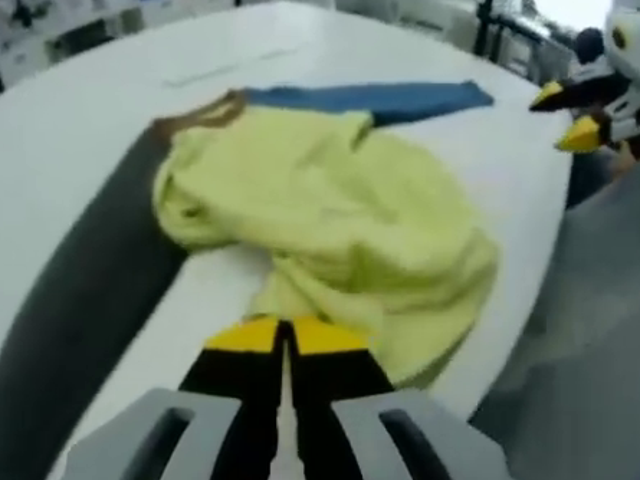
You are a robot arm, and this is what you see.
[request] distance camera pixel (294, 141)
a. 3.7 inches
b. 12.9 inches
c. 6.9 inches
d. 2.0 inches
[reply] b
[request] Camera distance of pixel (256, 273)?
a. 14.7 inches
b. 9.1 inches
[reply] b
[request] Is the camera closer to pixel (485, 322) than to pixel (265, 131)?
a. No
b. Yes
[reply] b
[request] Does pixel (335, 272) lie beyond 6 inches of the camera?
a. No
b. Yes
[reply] b
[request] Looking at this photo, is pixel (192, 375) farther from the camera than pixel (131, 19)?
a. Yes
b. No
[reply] b
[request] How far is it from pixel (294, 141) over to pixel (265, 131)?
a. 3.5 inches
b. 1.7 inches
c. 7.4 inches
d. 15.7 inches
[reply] b
